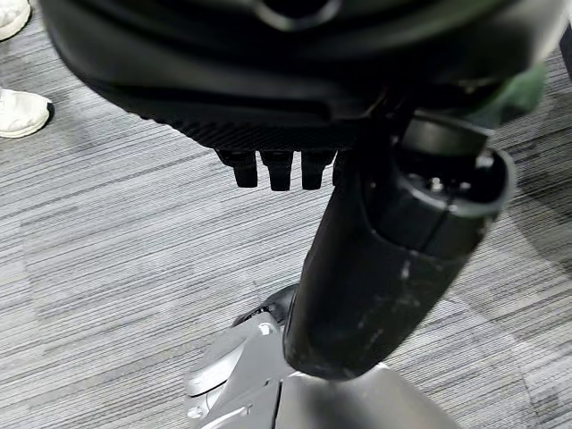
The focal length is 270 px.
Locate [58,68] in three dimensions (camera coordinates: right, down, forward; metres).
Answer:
(-0.647, -0.421, 0.719)

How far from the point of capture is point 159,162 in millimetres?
668

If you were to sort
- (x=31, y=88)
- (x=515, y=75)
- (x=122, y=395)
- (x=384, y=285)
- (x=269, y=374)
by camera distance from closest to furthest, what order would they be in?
(x=515, y=75) < (x=384, y=285) < (x=269, y=374) < (x=122, y=395) < (x=31, y=88)

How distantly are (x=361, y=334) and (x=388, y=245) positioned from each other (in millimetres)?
32

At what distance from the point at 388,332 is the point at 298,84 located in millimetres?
68

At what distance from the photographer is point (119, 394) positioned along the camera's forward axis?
0.566 metres

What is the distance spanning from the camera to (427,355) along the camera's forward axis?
59.6 centimetres

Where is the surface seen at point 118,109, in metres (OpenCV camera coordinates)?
(-0.464, -0.296, 0.695)

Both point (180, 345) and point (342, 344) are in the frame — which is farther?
point (180, 345)

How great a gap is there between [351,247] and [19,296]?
0.843 meters

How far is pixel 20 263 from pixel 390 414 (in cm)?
83.9

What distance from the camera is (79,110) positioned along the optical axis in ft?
2.276

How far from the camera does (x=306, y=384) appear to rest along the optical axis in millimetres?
141

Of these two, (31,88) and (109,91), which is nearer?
(109,91)

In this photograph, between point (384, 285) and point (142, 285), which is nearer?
point (384, 285)

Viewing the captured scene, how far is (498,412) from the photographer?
1.891 ft

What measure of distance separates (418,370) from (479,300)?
211mm

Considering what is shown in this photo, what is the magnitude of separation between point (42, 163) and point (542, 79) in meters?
0.923

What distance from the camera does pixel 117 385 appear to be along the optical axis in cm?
56.9

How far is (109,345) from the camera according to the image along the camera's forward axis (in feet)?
1.914

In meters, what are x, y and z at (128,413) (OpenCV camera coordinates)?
(-0.354, 0.390, 0.558)

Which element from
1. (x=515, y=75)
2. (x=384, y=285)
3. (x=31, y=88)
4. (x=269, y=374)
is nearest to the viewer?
(x=515, y=75)

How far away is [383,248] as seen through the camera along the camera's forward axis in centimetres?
6.5
